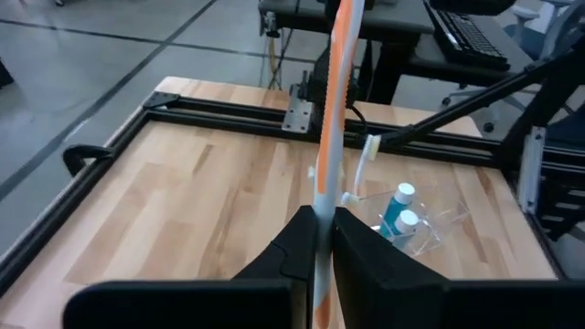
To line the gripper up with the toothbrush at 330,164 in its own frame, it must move 2.6 cm up.
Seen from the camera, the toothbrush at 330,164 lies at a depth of 8.8 cm.
